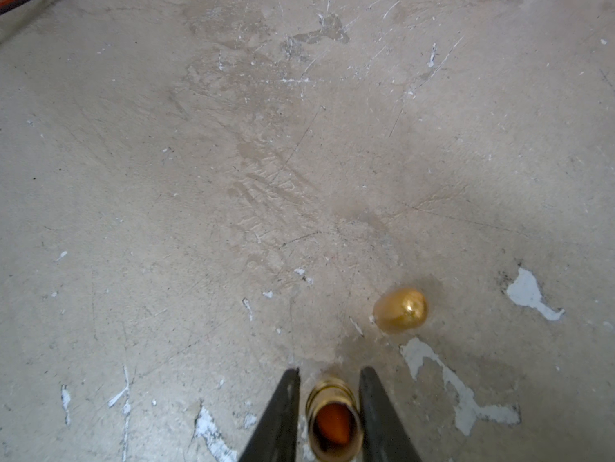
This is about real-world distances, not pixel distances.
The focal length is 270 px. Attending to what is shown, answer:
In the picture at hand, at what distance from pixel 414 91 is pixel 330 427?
7.98 inches

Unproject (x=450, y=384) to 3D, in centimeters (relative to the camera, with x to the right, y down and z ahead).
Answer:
(7.2, 7.1, 13.4)

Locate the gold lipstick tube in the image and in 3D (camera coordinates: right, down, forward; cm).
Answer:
[333, 424], at (0.8, 5.3, 8.2)

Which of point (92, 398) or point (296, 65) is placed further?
point (296, 65)

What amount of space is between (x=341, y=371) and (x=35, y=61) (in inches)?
11.29

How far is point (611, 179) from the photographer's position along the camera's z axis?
0.169 meters

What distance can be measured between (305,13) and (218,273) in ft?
0.679

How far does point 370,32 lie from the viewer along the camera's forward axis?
21.7cm

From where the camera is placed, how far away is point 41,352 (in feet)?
0.477

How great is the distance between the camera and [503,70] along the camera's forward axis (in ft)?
0.664

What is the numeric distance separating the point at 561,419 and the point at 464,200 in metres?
0.114

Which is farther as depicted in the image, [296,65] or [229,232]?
[296,65]

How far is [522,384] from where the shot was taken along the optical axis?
0.433ft

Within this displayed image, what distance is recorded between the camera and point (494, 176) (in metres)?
0.171

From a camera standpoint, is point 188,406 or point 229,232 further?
point 229,232

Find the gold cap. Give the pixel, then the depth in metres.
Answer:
(400, 309), 0.113 metres

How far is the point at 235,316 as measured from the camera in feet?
0.485

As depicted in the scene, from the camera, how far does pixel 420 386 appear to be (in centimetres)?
13.4

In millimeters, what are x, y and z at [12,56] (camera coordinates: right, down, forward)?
(-211, -117, 212)
